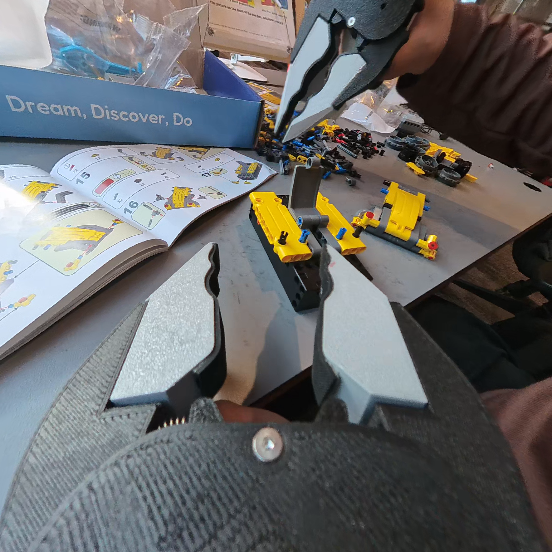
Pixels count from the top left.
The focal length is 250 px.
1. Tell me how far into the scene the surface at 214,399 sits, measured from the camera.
about 12.7 centimetres
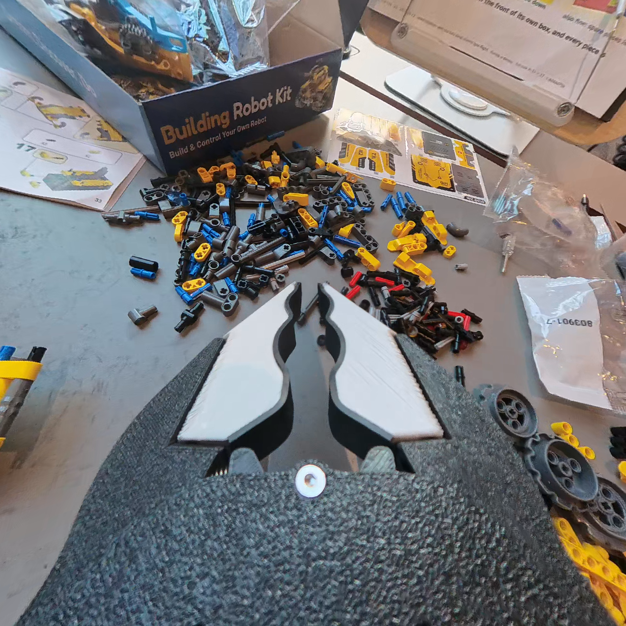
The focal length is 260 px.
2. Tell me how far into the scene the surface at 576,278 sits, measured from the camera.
about 22.7 centimetres
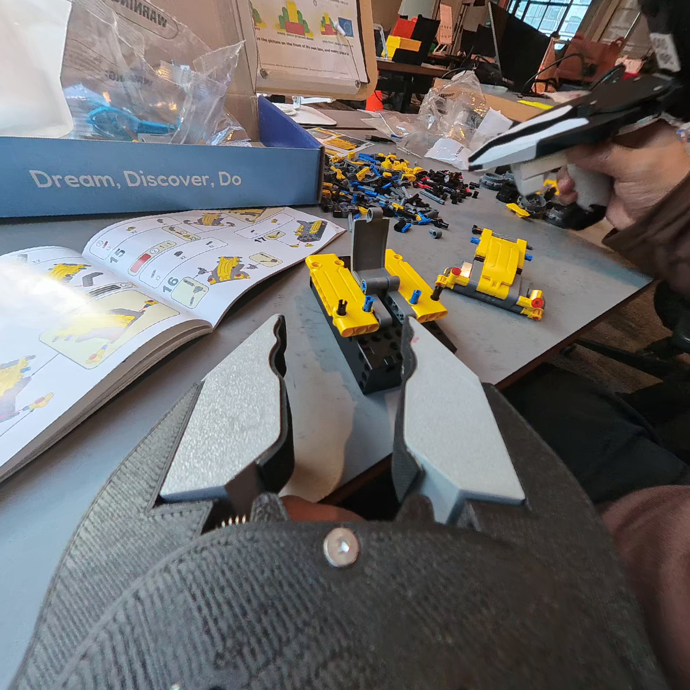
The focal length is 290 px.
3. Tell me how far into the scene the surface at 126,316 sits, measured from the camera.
about 15.4 centimetres
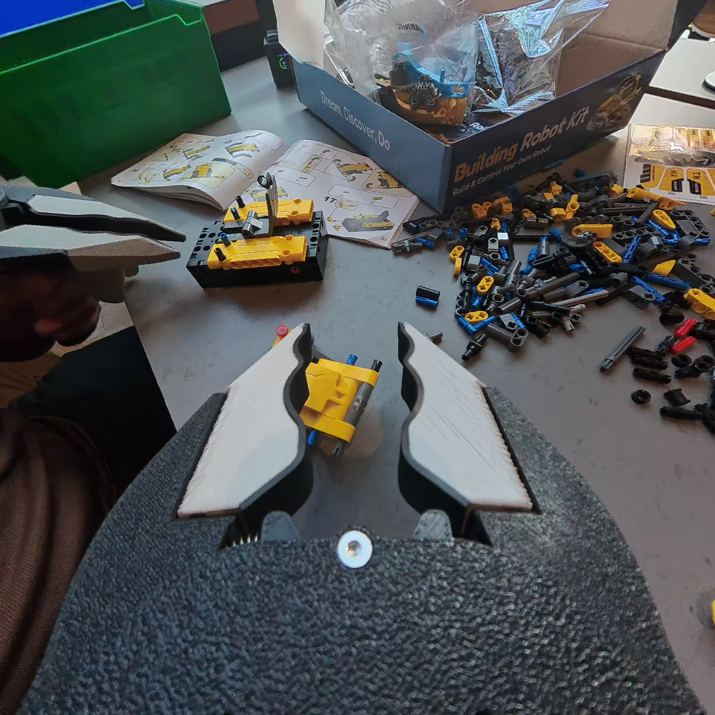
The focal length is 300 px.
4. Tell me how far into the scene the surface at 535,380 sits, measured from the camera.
about 18.1 centimetres
